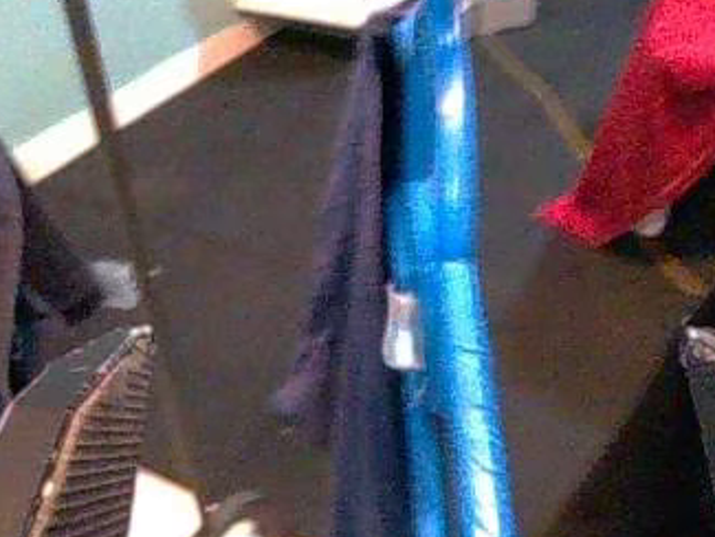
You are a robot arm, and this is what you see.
Looking at this photo, what's the depth of point column 69, row 366? -> 9.9 cm
Looking at this photo, what's the depth of point column 38, row 401? -> 9.3 cm
Looking at this photo, what's the depth of point column 443, row 340? -> 16.3 cm
Looking at this photo, what's the depth of point column 71, row 496? -> 8.3 cm
